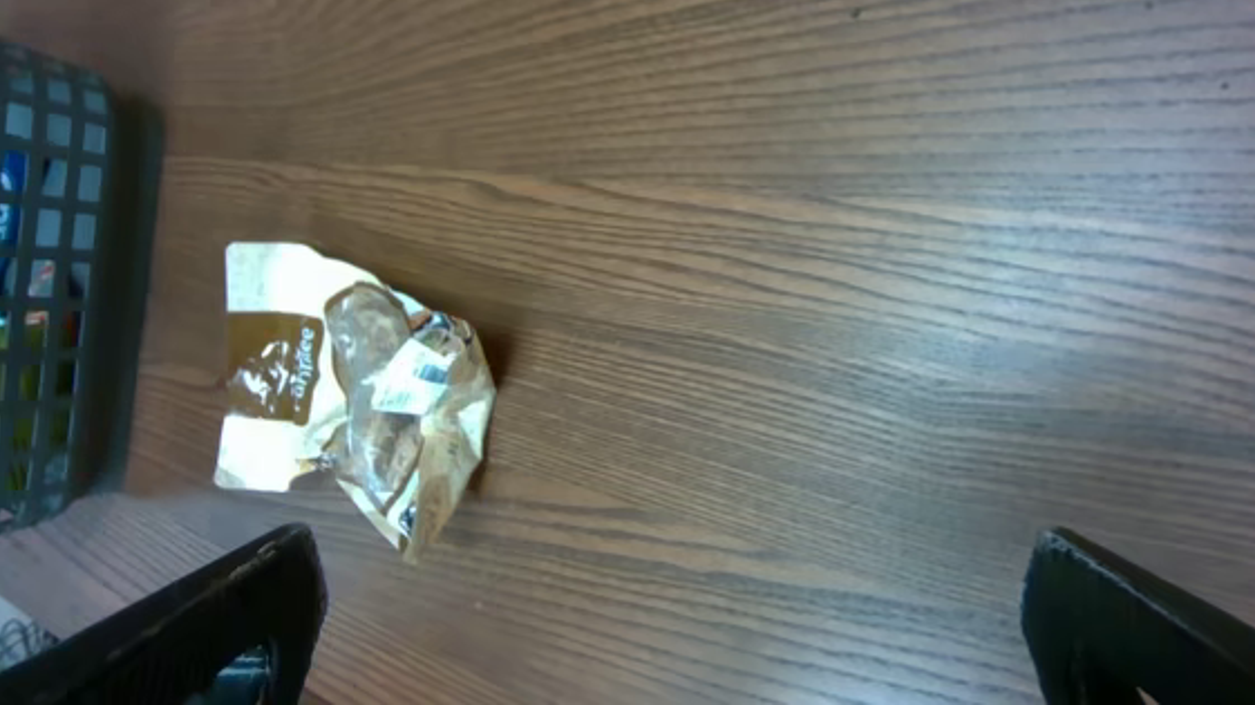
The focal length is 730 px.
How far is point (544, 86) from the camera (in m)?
0.41
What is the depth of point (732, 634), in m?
0.34
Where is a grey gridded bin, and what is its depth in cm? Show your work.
Location: (61, 148)
Edges: (60, 63), (60, 509)
Size in the image = 509 - 63 = 446 px
Real size ≈ 33.9 cm
Depth = focal length · real size / size in the image = 730 · 33.9 / 446 = 55.5 cm
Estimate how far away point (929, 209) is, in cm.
31.0
